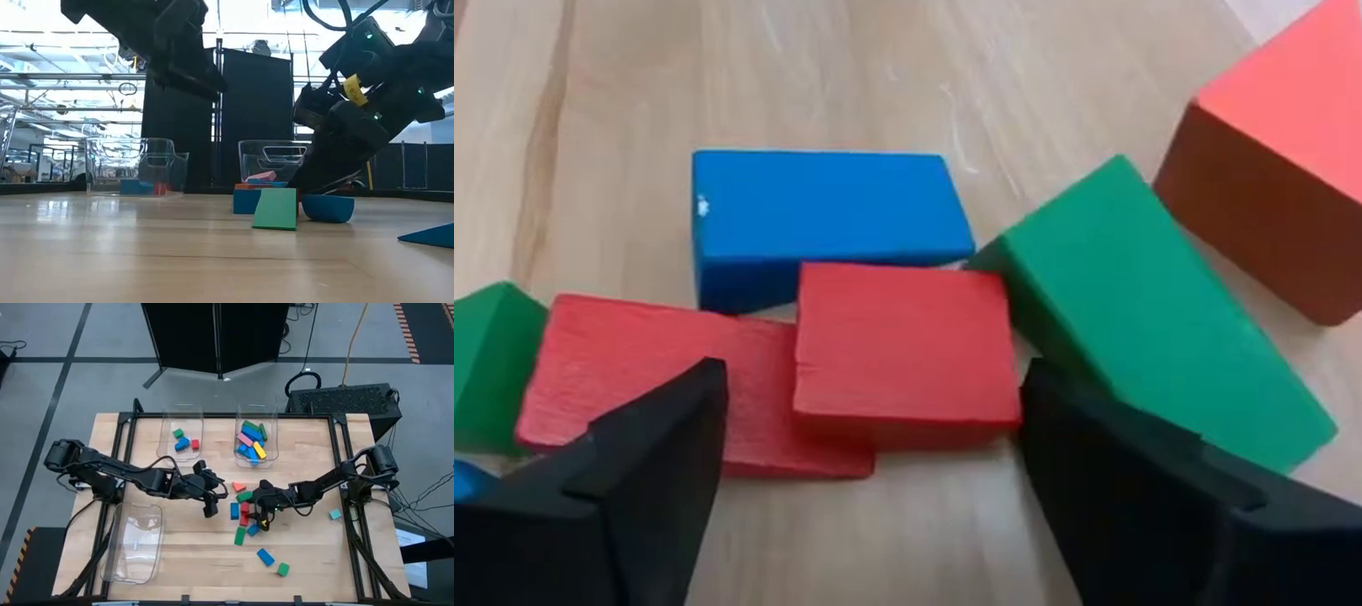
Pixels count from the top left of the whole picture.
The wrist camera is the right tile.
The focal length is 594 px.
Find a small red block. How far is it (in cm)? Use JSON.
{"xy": [903, 350], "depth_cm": 10.1}
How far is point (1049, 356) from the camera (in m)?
0.114
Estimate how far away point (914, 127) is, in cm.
15.3
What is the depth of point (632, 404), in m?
0.083
